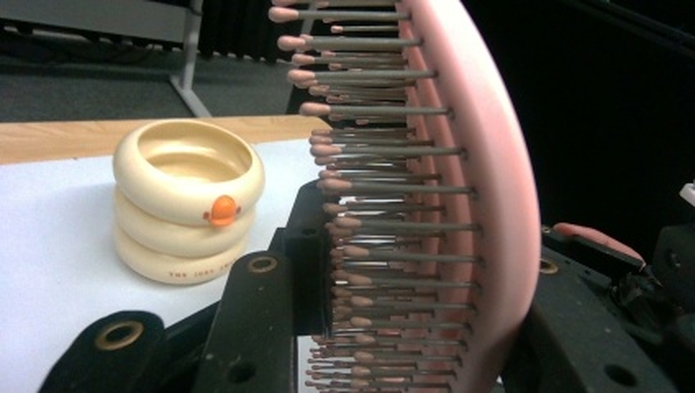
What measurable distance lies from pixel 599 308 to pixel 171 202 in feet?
0.74

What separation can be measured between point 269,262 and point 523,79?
1.14 metres

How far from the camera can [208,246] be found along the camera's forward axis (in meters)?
0.26

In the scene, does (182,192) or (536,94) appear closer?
(182,192)

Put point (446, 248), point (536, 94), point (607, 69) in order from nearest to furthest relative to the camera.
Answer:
1. point (446, 248)
2. point (607, 69)
3. point (536, 94)

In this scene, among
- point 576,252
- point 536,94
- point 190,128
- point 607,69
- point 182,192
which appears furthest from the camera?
point 536,94

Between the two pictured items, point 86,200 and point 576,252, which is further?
point 86,200

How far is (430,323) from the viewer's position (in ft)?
0.23

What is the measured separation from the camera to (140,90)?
5.366 ft

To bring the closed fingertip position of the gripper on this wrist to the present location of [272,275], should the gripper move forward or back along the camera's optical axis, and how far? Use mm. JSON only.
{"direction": "back", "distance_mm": 41}

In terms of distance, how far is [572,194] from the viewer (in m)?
0.98

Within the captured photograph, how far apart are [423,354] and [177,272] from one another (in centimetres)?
23.2

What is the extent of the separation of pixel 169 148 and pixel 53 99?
60.10 inches

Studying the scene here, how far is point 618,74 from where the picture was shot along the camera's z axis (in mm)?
865

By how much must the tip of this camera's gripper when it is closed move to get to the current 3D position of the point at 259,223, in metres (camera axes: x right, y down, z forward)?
(-0.099, 0.025, 0.252)

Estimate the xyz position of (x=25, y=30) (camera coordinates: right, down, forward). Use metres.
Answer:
(-1.446, -0.751, 1.592)

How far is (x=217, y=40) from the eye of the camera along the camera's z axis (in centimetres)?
212.2

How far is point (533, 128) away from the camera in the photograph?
3.377ft

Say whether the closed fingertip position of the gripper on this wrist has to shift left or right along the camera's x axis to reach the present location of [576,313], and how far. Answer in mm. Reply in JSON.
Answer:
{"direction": "right", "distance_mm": 29}

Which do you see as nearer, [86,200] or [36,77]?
[86,200]

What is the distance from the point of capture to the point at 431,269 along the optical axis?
73mm

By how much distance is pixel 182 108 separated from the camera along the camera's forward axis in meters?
1.66

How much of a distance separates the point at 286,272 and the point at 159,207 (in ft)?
0.62

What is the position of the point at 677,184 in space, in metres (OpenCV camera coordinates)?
(0.775, -0.030, 0.829)

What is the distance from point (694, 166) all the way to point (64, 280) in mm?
1140

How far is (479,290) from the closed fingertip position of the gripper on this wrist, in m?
0.05

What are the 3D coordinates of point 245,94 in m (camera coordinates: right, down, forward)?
(-0.580, -0.584, 2.013)
